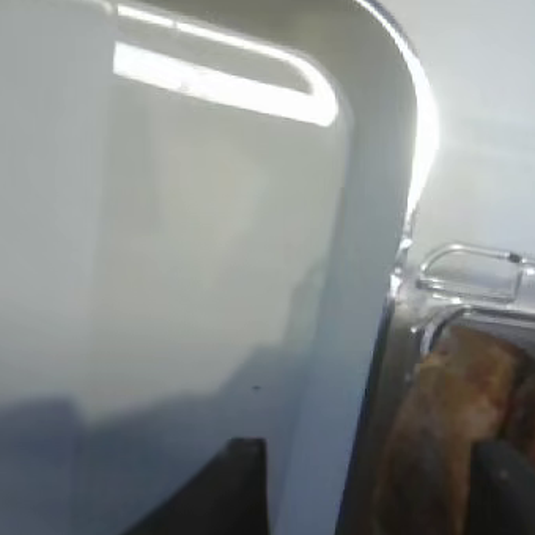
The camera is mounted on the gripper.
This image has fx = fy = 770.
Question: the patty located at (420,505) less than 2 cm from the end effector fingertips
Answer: yep

